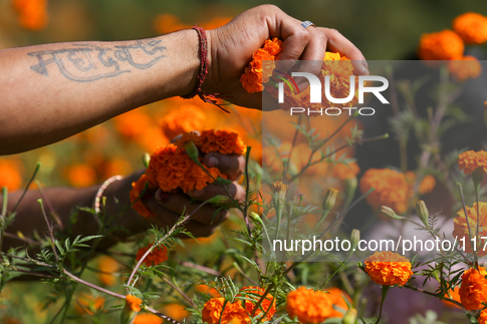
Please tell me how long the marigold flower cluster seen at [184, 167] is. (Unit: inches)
Best guess, 4in.
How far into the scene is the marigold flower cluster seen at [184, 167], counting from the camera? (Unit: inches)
Depth: 22in.
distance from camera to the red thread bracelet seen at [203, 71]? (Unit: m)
Its depth is about 0.56m.
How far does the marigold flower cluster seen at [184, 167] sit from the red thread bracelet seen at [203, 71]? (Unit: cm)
Roughly 8cm in a straight line.
